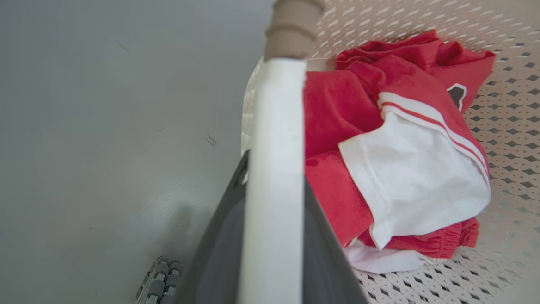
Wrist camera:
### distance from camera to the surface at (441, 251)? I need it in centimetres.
around 17.5 centimeters

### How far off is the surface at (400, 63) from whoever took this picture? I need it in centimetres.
around 15.0 centimeters

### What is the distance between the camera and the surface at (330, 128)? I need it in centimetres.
around 14.4 centimeters

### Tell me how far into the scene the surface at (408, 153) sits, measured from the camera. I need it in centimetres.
around 14.6 centimeters

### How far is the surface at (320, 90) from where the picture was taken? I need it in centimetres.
around 14.3 centimeters

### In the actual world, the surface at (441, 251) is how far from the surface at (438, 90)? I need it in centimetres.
around 12.1 centimeters

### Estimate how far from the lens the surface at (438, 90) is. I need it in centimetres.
around 15.4 centimeters

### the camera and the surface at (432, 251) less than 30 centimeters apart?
yes

